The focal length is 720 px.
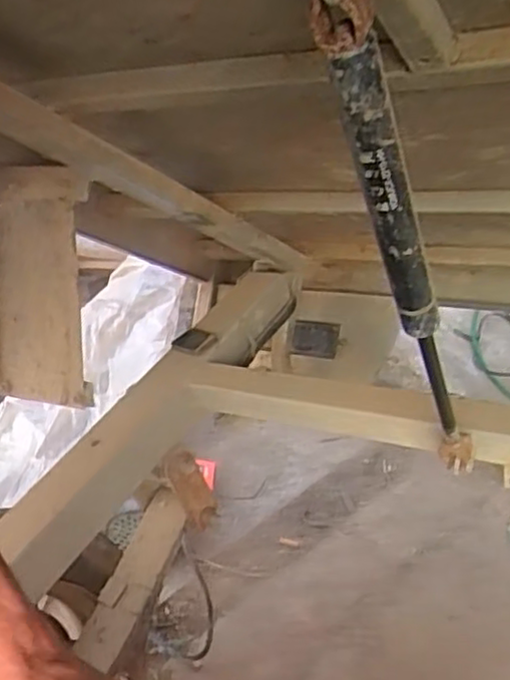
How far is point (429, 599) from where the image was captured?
109.5cm

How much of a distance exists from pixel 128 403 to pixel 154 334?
651mm

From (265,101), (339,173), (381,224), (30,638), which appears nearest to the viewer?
(30,638)

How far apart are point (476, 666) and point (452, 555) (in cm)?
20.5

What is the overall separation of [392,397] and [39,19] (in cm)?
39.5

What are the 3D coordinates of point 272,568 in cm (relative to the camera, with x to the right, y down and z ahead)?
(2.8, 37.3, 115.0)

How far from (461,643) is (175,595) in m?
0.430

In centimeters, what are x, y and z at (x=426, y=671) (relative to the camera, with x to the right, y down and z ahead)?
(24.2, 46.9, 98.9)

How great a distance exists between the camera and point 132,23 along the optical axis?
0.423 metres

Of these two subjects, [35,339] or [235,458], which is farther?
[235,458]

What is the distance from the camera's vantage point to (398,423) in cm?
58.3

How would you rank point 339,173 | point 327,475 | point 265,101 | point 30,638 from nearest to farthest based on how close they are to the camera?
point 30,638 < point 265,101 < point 339,173 < point 327,475

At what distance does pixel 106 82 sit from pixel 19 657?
0.392 m

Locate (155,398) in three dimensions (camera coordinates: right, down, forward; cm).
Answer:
(-9.7, 5.8, 69.4)

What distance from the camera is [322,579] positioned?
1124 millimetres

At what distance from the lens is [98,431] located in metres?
0.647

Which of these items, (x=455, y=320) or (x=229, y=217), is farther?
(x=455, y=320)

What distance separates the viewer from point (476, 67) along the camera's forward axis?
1.247ft

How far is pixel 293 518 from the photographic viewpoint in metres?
1.237

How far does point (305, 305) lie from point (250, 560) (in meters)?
0.455

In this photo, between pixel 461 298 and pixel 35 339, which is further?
pixel 461 298

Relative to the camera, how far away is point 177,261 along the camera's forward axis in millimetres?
969

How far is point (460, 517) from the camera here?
1.265m
